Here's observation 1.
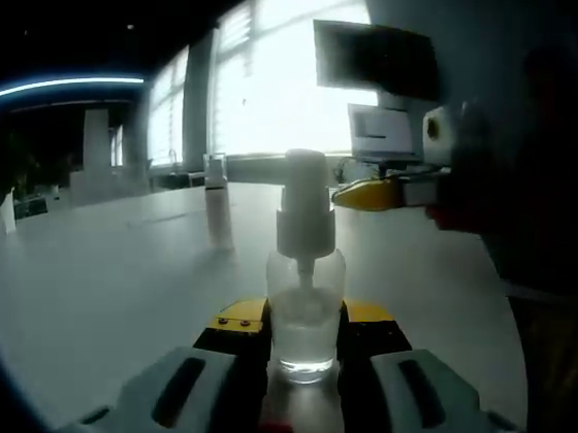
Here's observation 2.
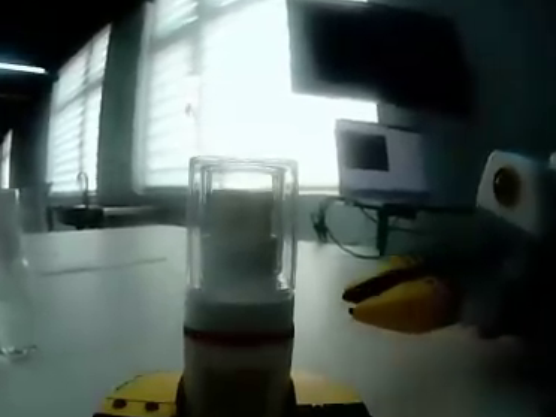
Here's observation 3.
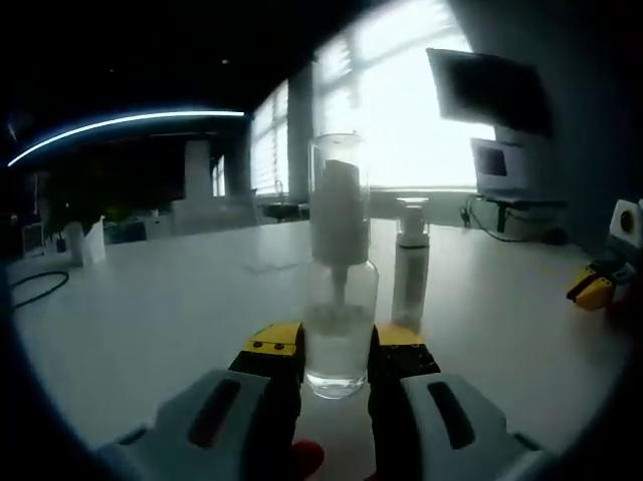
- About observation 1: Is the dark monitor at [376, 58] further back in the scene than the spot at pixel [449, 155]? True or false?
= True
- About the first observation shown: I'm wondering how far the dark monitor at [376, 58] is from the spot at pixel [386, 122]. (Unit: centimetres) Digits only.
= 30.4
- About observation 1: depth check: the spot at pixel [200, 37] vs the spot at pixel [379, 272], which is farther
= spot at pixel [200, 37]
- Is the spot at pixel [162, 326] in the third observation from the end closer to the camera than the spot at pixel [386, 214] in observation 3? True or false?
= True
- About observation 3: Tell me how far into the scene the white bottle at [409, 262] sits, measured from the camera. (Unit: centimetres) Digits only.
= 17.9
